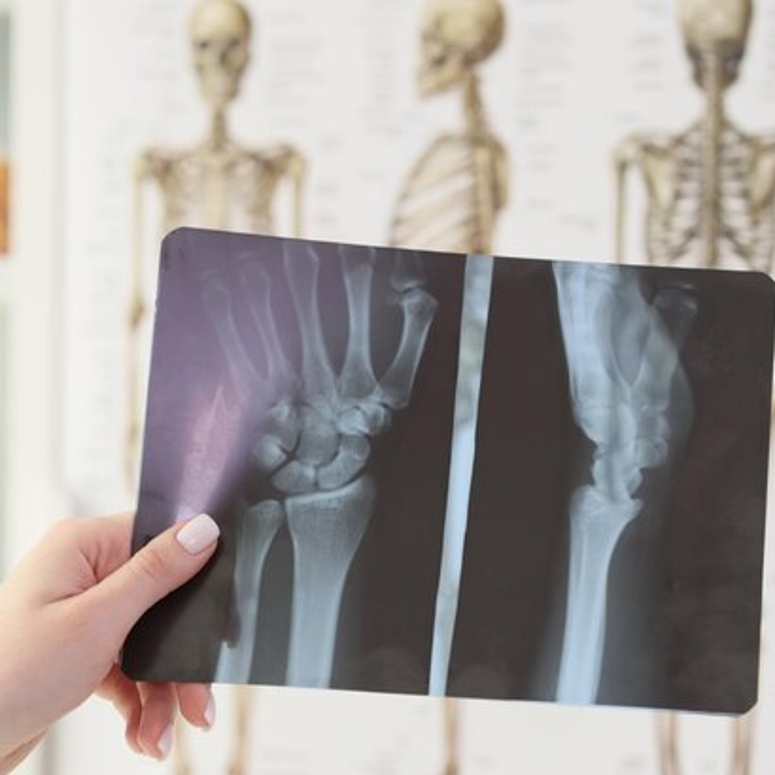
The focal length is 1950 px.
Determine the length of the x-ray film at x=458, y=473.

About 23.8 cm

Guess how far the x-ray film at x=458, y=473 is from the lens.

About 74.7 cm

